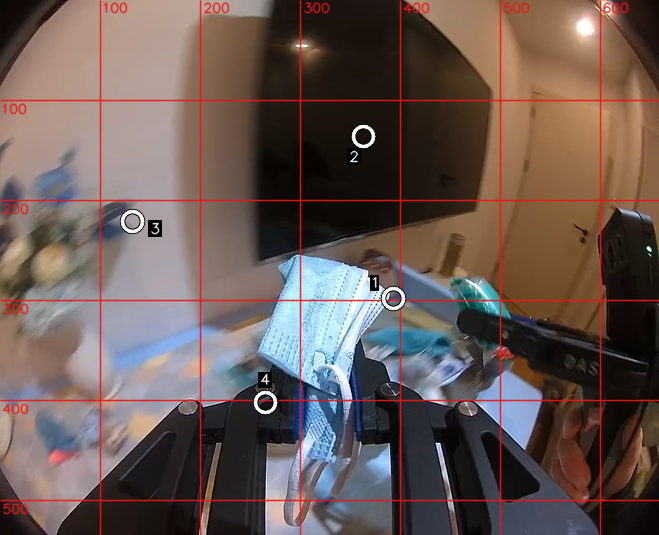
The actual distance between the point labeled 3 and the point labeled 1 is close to 0.55 meters.
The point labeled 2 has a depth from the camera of 0.38 meters.
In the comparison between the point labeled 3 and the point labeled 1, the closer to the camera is the point labeled 3.
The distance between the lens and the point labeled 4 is 0.07 meters.
